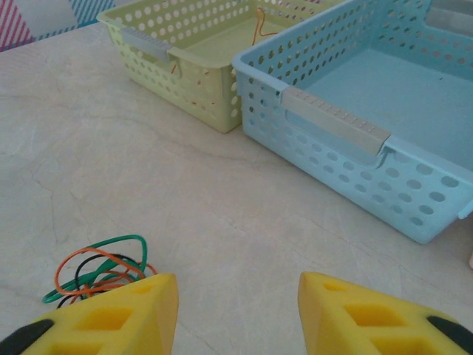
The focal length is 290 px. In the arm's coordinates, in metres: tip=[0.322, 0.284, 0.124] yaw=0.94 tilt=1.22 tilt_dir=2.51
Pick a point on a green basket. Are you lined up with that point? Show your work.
Green basket: at (159, 52)
Going straight down, the gripper lands: below the picture
Offset right in the picture: about -0.073 m
Offset up in the picture: about 0.240 m
Picture right, in the arm's axes = (cos(yaw), sin(yaw)) = (cos(0.94), sin(0.94)) = (0.590, 0.808)
Picture up, in the arm's axes = (-sin(yaw), cos(yaw)) = (-0.808, 0.590)
Move = offset right * picture right + offset up * picture up = -0.073 * (0.590, 0.808) + 0.240 * (-0.808, 0.590) = (-0.237, 0.083) m
Goal = tip + move = (0.322, 0.284) + (-0.237, 0.083) = (0.085, 0.367) m
Length of the move = sqrt((-0.237)^2 + 0.083^2) = 0.251 m
Lined up (within 0.02 m)? 0.251 >= 0.02, so no
